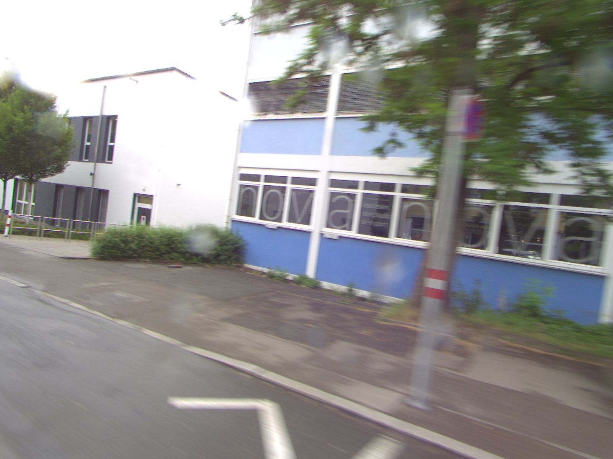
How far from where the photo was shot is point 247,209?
1533 centimetres

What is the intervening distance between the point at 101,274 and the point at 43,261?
2105mm

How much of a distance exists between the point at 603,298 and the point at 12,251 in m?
15.3

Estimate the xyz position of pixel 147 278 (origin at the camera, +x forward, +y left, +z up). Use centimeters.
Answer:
(864, 358, -108)

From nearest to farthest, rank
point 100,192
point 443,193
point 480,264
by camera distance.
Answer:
point 443,193, point 480,264, point 100,192

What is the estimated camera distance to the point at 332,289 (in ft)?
39.5

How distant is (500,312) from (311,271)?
606cm

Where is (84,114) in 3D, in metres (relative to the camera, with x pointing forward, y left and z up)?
(23.72, 13.53, 6.74)

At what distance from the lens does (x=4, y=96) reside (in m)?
19.0

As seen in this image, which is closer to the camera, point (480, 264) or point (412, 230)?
point (480, 264)

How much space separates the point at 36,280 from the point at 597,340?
10711mm

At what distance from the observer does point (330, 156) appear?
1283 centimetres

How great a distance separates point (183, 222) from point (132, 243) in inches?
379

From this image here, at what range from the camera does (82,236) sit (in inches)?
750

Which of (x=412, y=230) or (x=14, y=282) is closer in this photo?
(x=14, y=282)

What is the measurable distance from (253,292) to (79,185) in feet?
67.0

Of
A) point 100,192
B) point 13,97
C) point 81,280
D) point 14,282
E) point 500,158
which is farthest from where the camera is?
point 100,192

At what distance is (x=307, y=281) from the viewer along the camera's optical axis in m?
12.7

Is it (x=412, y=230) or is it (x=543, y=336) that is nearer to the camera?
(x=543, y=336)

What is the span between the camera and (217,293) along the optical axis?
763 cm

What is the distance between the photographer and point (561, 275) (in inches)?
360

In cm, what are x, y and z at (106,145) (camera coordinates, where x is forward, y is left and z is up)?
(2257, 1166, 470)

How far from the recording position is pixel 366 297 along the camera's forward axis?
1131 cm
